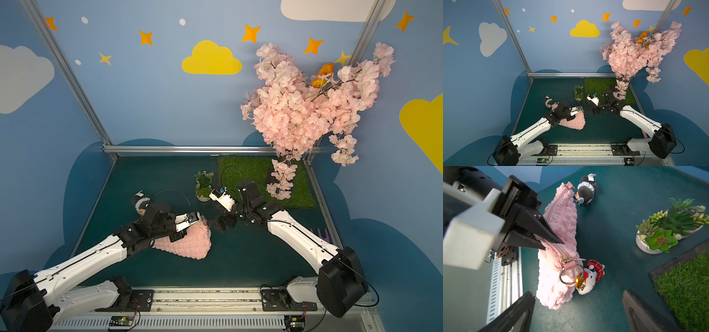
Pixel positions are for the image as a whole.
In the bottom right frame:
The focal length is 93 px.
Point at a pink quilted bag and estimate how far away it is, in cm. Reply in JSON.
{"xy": [561, 226], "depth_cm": 21.2}
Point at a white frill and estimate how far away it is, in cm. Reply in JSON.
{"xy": [586, 185], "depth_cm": 38.2}
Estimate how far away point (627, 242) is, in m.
0.296
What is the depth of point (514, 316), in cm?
6.9
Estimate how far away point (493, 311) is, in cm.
31.0
